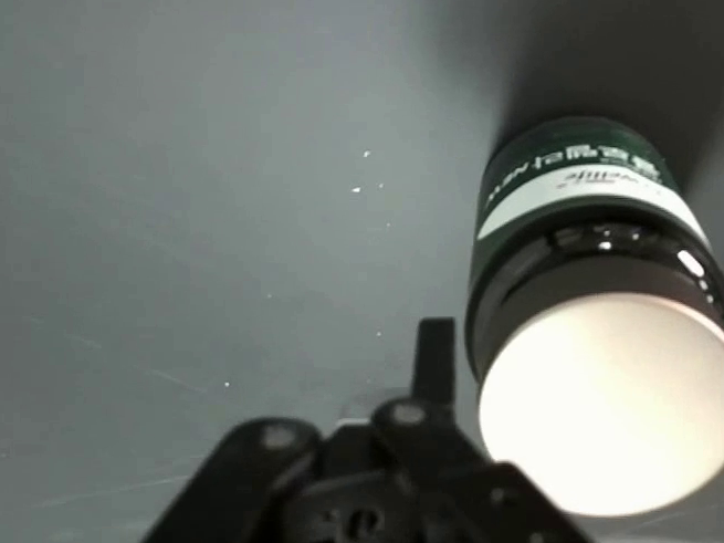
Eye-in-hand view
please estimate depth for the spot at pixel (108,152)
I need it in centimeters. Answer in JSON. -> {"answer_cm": 28.2}
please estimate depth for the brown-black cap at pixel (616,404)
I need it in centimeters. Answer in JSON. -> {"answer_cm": 15.9}
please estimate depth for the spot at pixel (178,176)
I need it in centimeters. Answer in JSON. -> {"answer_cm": 28.1}
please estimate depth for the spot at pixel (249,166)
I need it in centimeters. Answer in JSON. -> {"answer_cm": 27.6}
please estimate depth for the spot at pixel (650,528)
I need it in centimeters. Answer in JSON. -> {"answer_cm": 31.9}
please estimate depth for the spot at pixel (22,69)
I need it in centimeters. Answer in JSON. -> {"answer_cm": 27.3}
